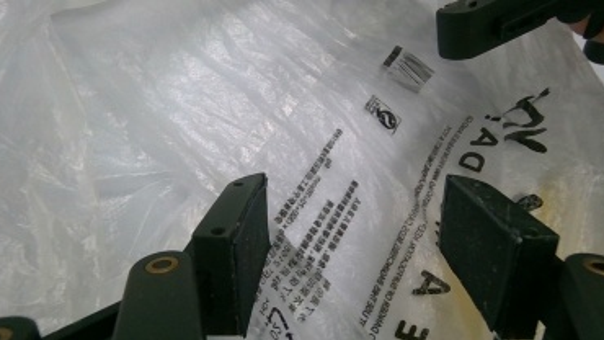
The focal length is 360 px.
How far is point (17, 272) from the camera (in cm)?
10.2
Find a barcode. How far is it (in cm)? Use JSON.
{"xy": [408, 67], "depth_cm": 21.2}
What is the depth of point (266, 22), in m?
0.181
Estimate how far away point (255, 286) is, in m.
0.091
